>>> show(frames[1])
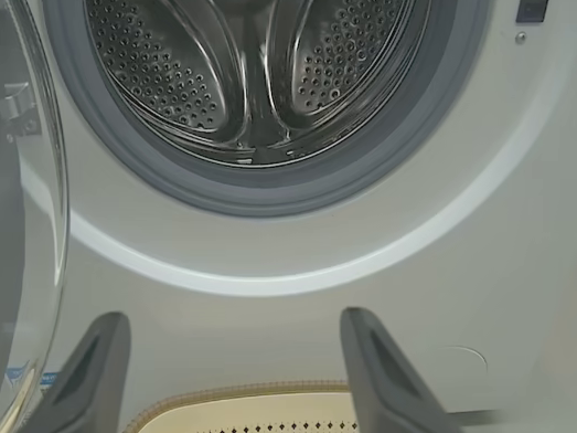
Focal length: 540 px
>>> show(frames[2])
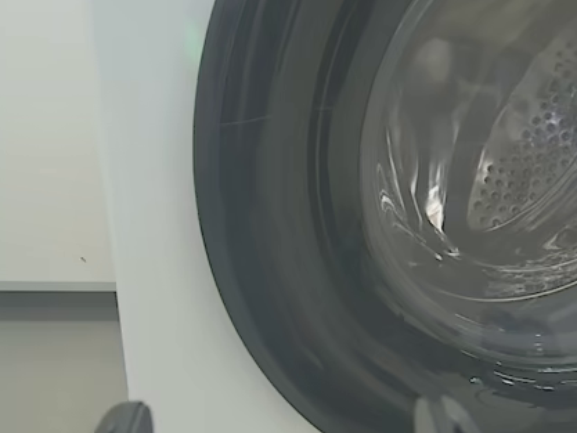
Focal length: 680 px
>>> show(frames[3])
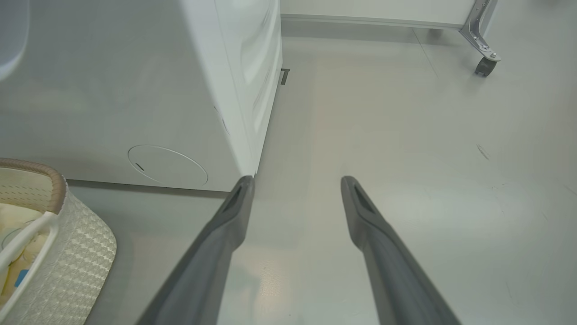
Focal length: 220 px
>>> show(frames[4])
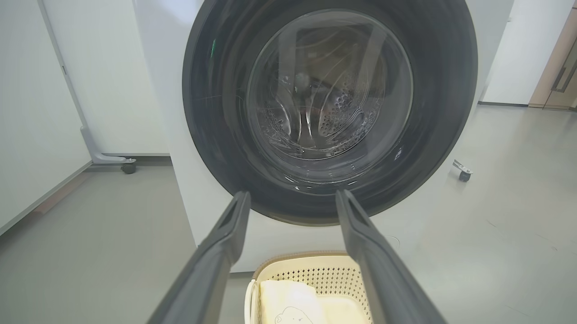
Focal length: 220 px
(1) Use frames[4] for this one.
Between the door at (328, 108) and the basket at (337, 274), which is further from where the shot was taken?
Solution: The more distant is the basket.
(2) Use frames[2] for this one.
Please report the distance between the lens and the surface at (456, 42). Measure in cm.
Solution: Somewhere near 43.1 cm.
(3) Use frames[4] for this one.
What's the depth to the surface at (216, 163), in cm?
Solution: It's about 39.0 cm away.
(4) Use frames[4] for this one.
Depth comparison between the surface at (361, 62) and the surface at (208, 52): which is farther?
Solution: The surface at (361, 62), I'd say.
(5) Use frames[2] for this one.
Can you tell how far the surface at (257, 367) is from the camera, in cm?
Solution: Looks like 44.3 cm.
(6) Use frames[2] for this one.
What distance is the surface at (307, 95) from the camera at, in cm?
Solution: Close to 39.0 cm.
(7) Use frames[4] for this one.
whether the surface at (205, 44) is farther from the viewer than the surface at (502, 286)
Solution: no
